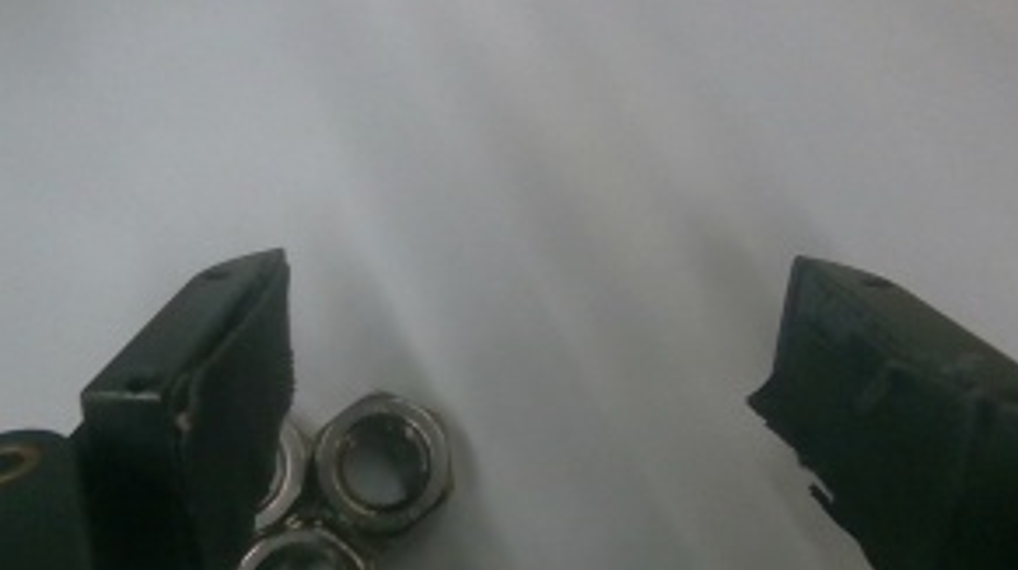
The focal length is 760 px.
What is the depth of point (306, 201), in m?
0.145
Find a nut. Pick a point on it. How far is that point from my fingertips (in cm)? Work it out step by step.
Where the fingertips would meet: at (517, 308), depth ≈ 11.2 cm
Nut: at (383, 470), depth ≈ 12.8 cm
Forward = object depth - fingertip depth = 12.8 - 11.2 = 1.6 cm
Right of the fingertips ≈ -2.1 cm
Down from the fingertips ≈ 2.8 cm
Straight-line distance = √(forward² + right² + down²) = √(1.6² + (-2.1)² + 2.8²) = 3.8 cm
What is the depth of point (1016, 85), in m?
0.164
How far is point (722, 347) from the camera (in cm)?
14.1
